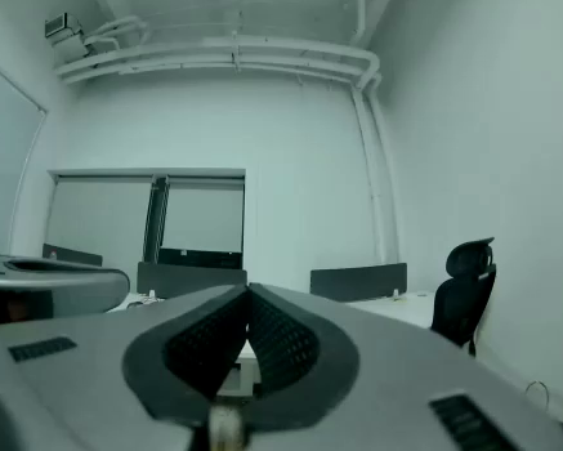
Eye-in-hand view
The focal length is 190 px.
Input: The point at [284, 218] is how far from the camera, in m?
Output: 1.50
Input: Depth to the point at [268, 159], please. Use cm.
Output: 154
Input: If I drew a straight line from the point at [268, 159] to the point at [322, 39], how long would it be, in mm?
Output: 1805
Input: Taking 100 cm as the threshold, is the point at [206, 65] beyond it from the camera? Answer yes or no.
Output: Yes.
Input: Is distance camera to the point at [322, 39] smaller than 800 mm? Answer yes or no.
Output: No.
